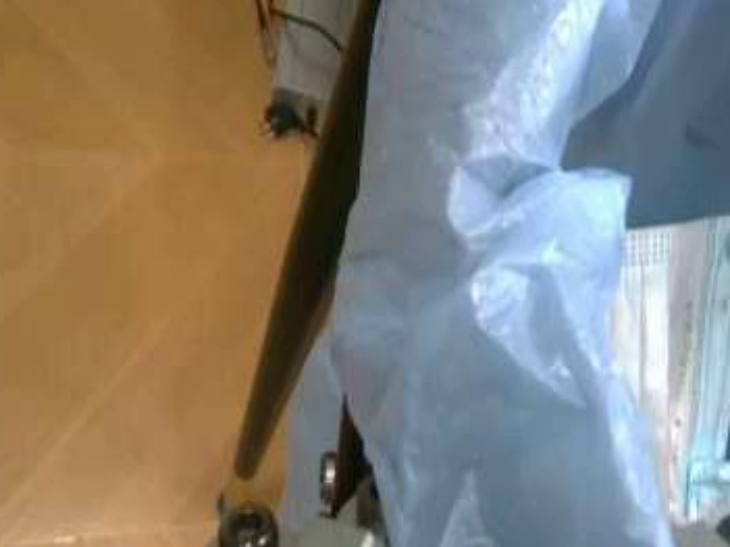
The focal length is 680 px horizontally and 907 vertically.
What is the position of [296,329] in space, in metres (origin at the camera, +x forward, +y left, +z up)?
(0.539, 0.053, -0.034)

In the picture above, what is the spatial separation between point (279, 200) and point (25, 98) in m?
0.35

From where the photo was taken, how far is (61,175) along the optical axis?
35.83 inches

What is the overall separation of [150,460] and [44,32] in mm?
497

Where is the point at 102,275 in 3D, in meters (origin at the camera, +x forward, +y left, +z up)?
(0.873, 0.331, -0.003)

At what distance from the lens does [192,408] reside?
0.84m

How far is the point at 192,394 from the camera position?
2.772 ft

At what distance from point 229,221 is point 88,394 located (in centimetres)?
25.4

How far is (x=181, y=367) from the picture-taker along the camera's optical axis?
855 mm

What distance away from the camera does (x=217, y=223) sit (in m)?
0.94

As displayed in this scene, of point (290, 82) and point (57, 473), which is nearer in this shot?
point (57, 473)

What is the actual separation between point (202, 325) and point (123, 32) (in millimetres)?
370

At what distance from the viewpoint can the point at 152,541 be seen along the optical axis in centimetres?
77.3

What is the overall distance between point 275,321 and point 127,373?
0.36m

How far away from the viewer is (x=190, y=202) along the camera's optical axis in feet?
3.09

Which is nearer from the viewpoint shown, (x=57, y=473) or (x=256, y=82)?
(x=57, y=473)

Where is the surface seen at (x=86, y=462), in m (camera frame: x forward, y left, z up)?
(0.785, 0.322, -0.165)

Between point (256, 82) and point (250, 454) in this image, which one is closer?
point (250, 454)

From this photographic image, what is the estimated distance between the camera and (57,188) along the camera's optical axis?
0.90 m

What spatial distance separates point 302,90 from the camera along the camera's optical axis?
101.3cm

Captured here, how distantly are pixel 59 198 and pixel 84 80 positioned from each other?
5.89 inches
